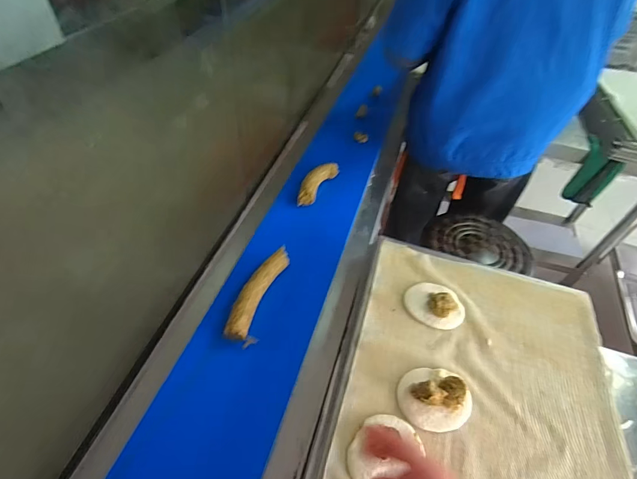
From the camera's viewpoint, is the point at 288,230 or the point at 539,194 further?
the point at 539,194

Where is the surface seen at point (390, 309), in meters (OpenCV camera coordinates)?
(0.125, 0.119, 0.609)

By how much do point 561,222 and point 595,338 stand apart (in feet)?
4.992

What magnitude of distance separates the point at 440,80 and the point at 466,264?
1.547ft

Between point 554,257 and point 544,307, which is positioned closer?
point 544,307

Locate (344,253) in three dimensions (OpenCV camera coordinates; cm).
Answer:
(5.4, 3.0, 75.2)

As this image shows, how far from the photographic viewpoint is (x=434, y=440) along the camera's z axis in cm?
48.3

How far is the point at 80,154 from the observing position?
655 mm

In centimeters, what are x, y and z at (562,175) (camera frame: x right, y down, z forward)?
(124.5, -32.7, 180.9)

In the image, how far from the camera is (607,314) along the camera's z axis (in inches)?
60.72

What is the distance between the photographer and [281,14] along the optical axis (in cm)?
231.7

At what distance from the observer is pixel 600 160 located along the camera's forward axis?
1.180m

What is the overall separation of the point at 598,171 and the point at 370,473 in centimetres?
127.9

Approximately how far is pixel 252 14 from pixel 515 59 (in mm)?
1968

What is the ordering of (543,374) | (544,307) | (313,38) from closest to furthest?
(543,374) < (544,307) < (313,38)

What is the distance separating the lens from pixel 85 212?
71.2 centimetres

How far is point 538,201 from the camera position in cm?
193.7

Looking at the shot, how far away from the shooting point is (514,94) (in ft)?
2.731

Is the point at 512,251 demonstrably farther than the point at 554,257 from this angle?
No

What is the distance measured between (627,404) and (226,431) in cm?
71.6

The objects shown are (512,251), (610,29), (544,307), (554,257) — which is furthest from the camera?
(554,257)

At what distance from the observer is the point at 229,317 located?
2.005 feet

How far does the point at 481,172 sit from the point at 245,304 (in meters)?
0.713
